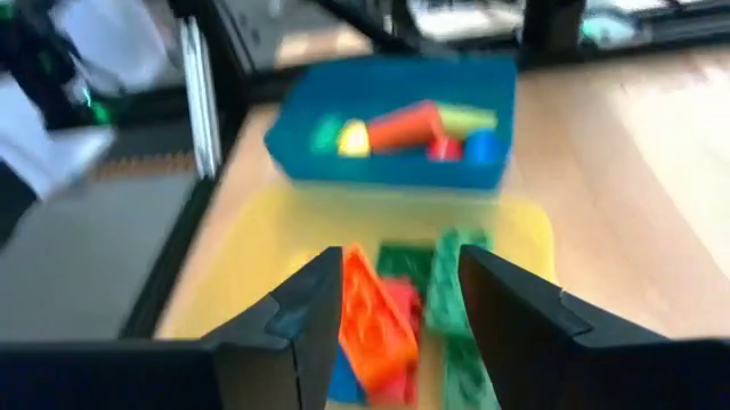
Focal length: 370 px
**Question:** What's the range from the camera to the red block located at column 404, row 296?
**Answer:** About 21.1 centimeters.

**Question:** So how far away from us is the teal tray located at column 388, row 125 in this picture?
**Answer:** About 31.5 centimeters.

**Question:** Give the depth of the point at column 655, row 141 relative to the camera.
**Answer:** About 30.7 centimeters.

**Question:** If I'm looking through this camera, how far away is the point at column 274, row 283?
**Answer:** About 27.2 centimeters.

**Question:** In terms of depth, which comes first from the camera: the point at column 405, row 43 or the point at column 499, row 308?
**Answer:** The point at column 499, row 308.

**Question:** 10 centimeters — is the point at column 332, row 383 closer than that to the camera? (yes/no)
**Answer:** No.

